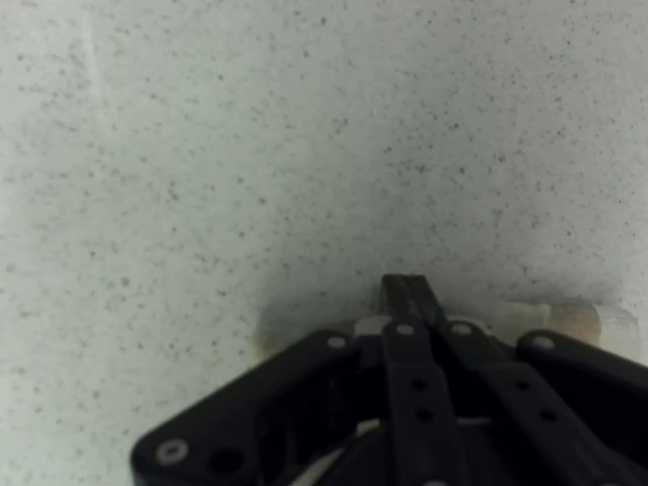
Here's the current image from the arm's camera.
Is it the case that the spot at (177, 125) lies farther from the camera than the towel @ (575, 320)? True or false?
=> False.
How far from the spot at (337, 244) is the towel @ (575, 320), in m? Number only.
=> 0.100
Depth to the spot at (337, 244), please. Use m. Number only.
=> 0.180
What's the depth of the spot at (457, 129) in this frame, in m? Number only.
=> 0.193
Checking: how far is the spot at (364, 100) from my camera right now, in m? Number only.
=> 0.180
How far is the spot at (205, 29) from where the picture was taken, in m? Number only.
=> 0.160
